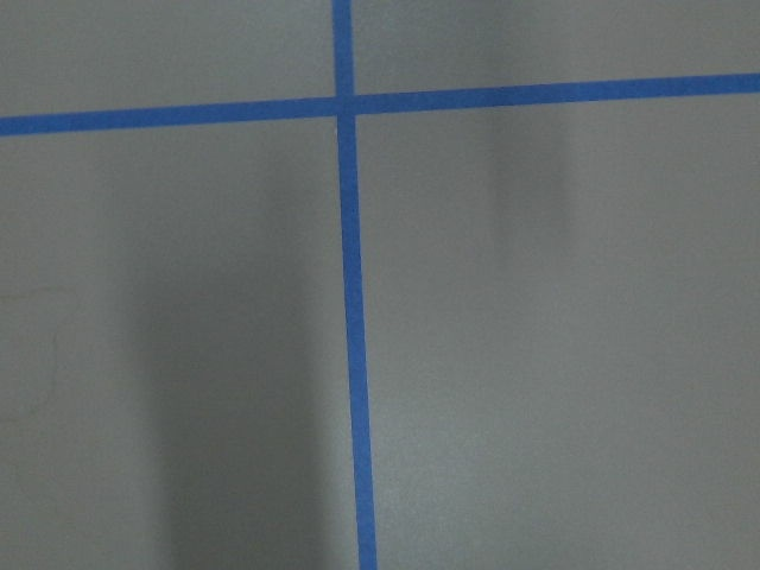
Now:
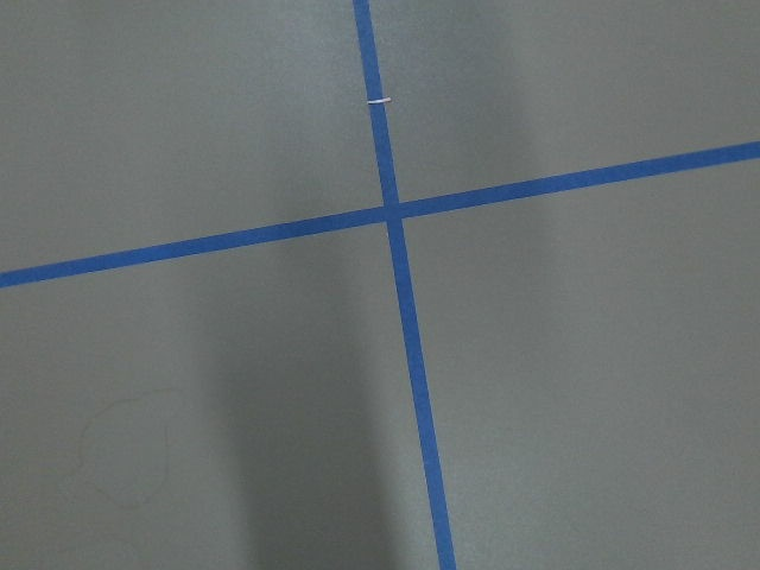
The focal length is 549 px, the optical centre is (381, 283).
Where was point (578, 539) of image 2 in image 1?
[510, 495]
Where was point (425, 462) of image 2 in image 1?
[352, 398]
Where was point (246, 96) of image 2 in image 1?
out of view
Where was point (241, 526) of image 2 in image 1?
[137, 450]
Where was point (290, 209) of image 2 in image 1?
[222, 87]
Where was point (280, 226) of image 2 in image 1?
[209, 106]
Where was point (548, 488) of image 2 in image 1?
[484, 438]
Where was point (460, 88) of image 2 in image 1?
out of view
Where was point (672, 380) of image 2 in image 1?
[637, 334]
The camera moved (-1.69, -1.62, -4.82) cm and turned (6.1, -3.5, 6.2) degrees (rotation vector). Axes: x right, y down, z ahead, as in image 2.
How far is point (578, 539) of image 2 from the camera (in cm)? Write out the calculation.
In image 1: (510, 495)
Lens distortion: small
Without the rotation = (510, 495) rotated by (-6.1, 3.5, -6.2) degrees = (580, 551)
Disparity in y = 551 - 539 = 12 px
Pixels from centre = 551 - 283 = 268 px
Depth = (focal length × move down - pixels from centre × move ahead) / disparity = (549 × (-1.62) - 268 × (-4.82)) / 12 = (-889.38 - (-1291.76)) / 12 = 402.38 / 12 = 33.5 cm
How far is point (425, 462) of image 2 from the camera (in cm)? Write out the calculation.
In image 1: (352, 398)
Lens distortion: small
Without the rotation = (352, 398) rotated by (-6.1, 3.5, -6.2) degrees = (401, 461)
Disparity in x = 401 - 425 = -24 px
Pixels from centre = 401 - 381 = 20 px
Depth = (focal length × move right - pixels from centre × move ahead) / disparity = (549 × (-1.69) - 20 × (-4.82)) / (-24) = (-927.81 - (-96.4)) / (-24) = -831.41 / (-24) = 34.6 cm
